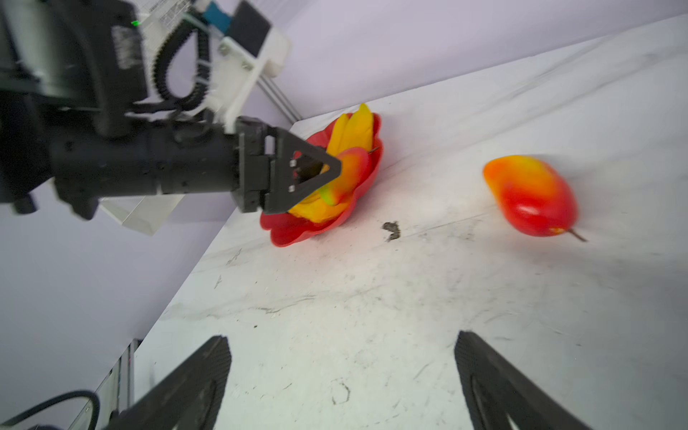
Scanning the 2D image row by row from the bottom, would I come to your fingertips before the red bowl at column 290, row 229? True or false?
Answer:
True
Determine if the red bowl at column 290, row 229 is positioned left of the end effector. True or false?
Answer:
True
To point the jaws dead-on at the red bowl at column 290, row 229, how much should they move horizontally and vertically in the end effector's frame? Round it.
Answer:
Left: 7 cm, down: 11 cm
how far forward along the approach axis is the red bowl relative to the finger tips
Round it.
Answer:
27 cm
